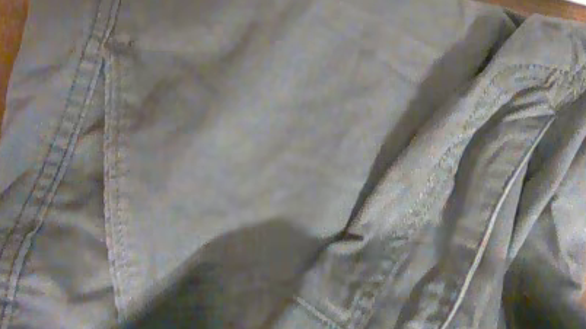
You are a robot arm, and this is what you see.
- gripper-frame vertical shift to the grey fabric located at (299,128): down 1.1 inches
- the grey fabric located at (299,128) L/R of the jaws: left
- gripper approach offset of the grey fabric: 4.9 inches
